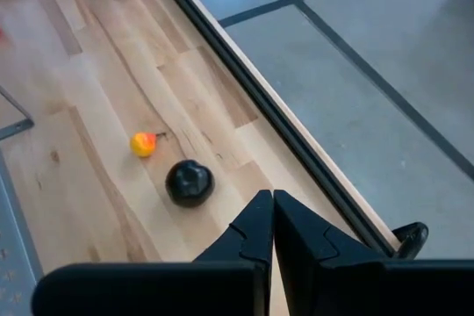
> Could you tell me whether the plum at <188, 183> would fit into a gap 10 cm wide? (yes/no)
yes
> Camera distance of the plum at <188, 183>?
roughly 12.9 in
